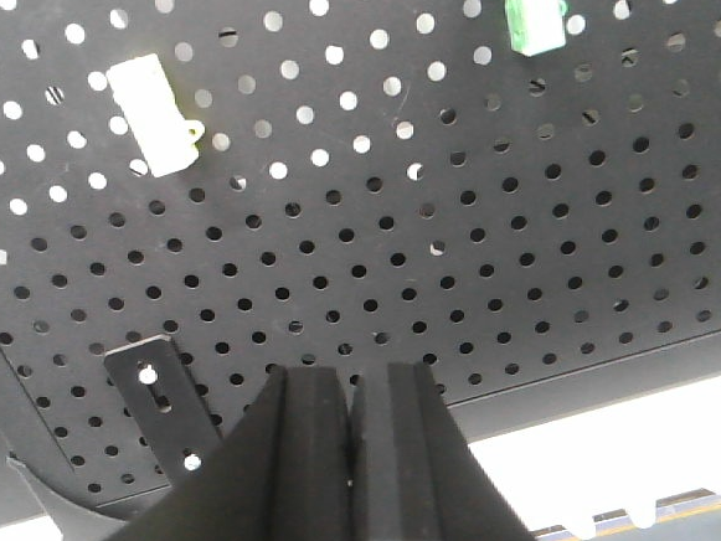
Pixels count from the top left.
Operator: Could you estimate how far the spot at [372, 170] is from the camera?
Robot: 8.6 inches
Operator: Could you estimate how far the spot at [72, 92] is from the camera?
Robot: 8.1 inches
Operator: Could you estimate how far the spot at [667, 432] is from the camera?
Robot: 10.2 inches
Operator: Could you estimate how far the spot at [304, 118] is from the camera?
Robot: 8.4 inches
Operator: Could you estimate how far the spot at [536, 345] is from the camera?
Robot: 10.0 inches
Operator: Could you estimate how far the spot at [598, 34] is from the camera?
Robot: 8.1 inches
